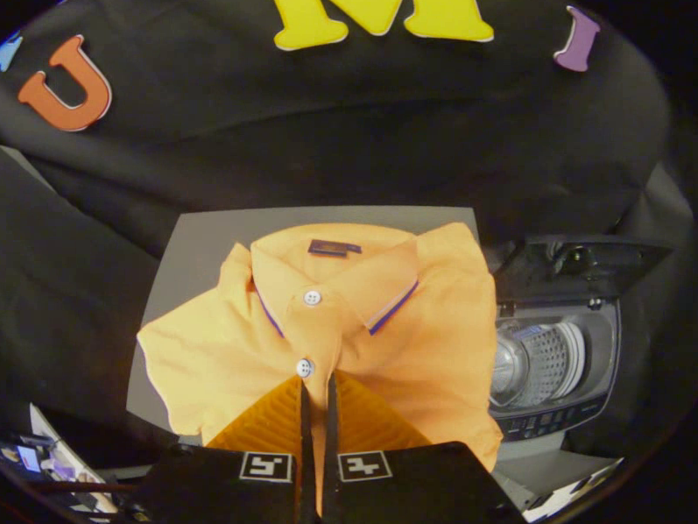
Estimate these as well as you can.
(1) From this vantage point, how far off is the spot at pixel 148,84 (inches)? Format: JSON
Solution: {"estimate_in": 13.0}
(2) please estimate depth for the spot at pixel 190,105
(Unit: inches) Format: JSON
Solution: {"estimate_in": 16.6}
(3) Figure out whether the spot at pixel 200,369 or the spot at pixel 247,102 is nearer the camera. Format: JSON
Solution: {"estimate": "spot at pixel 200,369"}
